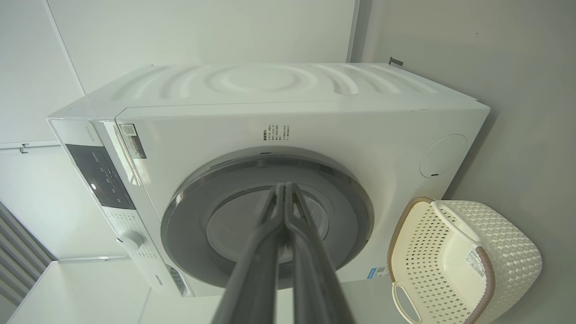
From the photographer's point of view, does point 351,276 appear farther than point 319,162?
Yes

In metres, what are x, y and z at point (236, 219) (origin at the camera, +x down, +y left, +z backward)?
(0.131, 0.108, -0.487)

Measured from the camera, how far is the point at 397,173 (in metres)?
0.467

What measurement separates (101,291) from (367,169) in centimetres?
157.9

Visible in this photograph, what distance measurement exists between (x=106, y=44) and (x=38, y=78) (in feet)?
1.017

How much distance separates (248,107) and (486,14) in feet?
1.785

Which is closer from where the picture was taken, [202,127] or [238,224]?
[202,127]

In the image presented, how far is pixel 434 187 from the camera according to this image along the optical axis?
50.4 centimetres

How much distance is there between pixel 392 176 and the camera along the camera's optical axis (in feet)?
1.537

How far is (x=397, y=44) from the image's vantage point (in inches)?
30.56

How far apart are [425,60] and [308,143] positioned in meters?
0.512

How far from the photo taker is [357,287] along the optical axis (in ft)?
3.679

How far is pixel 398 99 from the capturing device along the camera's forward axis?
16.59 inches

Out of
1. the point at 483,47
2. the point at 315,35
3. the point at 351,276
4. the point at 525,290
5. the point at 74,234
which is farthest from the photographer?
the point at 74,234

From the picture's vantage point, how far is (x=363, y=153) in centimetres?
42.6

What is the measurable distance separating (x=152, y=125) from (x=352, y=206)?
0.393 m

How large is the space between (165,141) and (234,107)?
12.5 centimetres

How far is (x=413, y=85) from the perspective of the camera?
501 mm

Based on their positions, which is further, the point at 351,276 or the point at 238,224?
the point at 351,276

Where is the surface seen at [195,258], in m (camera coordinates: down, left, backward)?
(0.228, 0.208, -0.507)

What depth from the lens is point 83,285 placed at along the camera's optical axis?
1220 mm

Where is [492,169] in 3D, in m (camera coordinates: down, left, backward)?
(0.022, -0.429, -0.447)

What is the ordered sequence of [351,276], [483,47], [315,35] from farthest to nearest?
[315,35] → [351,276] → [483,47]
